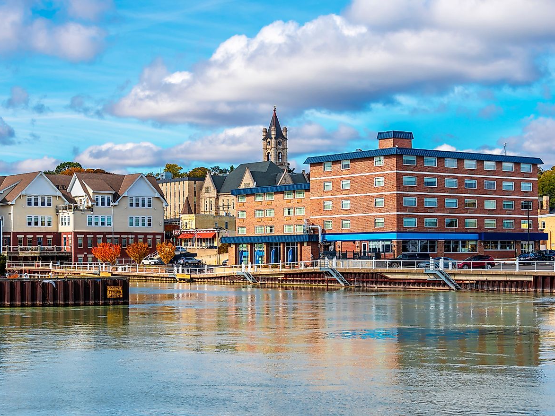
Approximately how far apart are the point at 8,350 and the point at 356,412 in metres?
17.6

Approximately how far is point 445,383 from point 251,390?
19.8 feet

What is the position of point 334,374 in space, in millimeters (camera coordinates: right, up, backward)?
(1868, -5472, -26628)

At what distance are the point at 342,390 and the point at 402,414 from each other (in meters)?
3.23

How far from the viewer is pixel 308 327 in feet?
139

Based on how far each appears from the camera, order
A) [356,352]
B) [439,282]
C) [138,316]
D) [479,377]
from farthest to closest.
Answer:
1. [439,282]
2. [138,316]
3. [356,352]
4. [479,377]

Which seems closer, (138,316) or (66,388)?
(66,388)

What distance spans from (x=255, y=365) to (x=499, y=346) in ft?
37.1

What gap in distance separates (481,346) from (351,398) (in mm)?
12827

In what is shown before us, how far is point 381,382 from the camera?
25.2 m

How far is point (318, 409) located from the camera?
2139cm

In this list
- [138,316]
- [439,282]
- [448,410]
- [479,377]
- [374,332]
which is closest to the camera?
[448,410]

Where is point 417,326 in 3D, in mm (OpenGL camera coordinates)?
(7329, -6225, -42511)

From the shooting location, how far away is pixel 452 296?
66.6 m

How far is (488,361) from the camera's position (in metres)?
29.2

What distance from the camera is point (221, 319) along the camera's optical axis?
155 feet

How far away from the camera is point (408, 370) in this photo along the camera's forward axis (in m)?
27.5

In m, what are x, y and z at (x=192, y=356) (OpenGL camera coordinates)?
(-3.28, -5.71, -31.12)

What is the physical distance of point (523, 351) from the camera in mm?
32202

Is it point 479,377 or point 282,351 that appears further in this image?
point 282,351

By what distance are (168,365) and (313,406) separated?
8.73m

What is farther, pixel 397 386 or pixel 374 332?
pixel 374 332

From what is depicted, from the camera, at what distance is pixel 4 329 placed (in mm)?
40886
